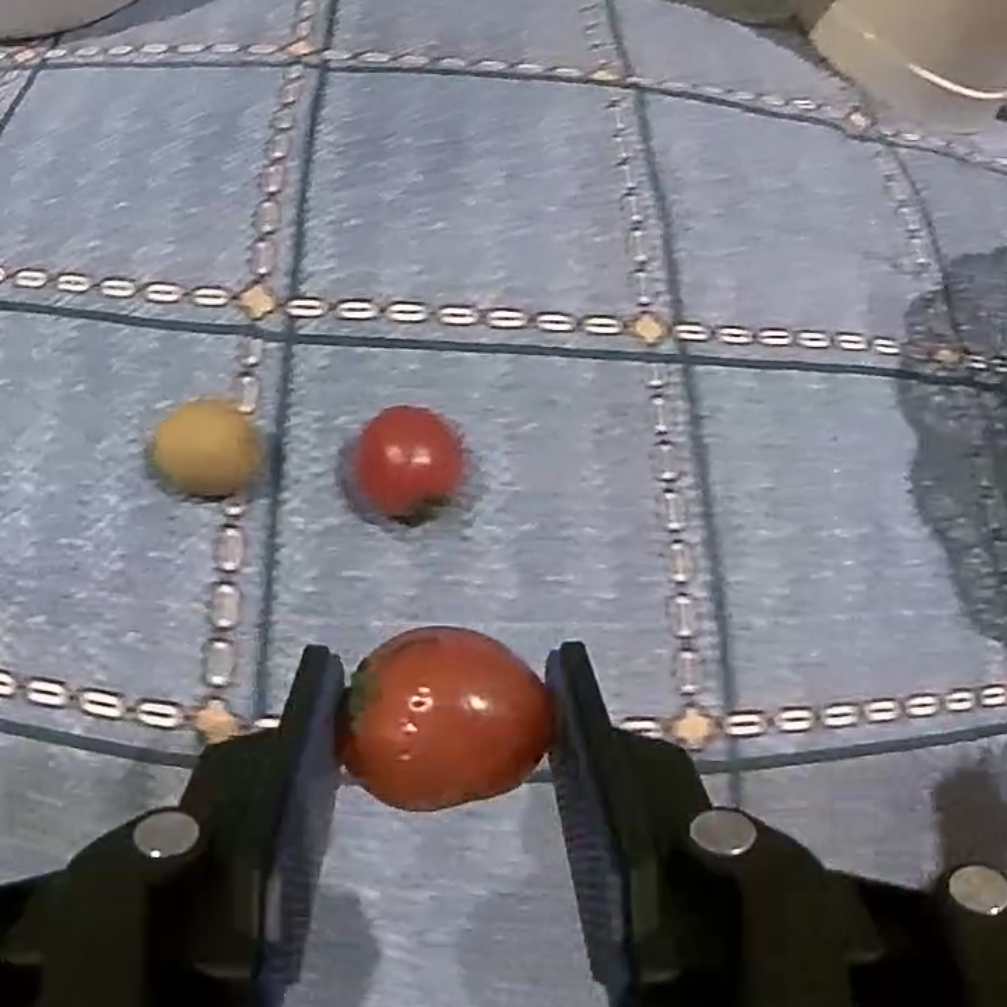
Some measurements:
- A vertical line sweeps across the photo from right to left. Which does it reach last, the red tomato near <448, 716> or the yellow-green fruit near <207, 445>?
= the yellow-green fruit
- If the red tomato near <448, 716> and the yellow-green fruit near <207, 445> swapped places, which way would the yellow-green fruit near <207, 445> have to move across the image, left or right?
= right
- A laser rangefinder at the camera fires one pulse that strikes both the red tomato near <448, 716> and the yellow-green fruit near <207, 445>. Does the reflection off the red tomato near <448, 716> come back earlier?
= yes
